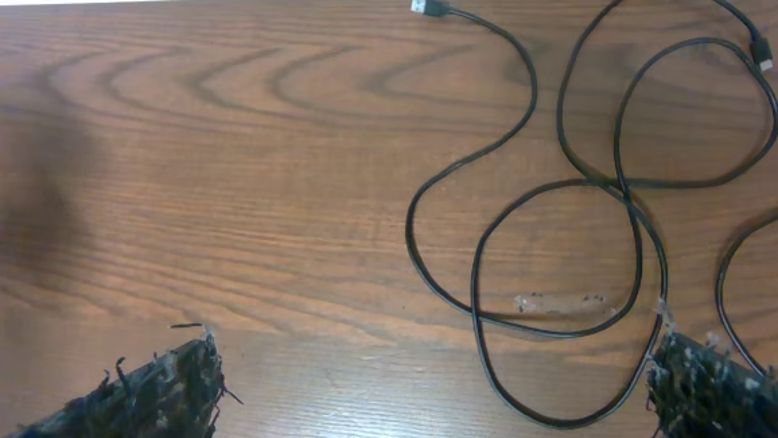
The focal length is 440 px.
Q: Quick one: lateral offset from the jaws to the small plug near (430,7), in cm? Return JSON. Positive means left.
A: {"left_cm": -0.3}
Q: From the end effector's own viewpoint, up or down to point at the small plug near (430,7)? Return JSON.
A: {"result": "up"}
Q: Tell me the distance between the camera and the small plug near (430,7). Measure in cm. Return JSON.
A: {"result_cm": 42.5}
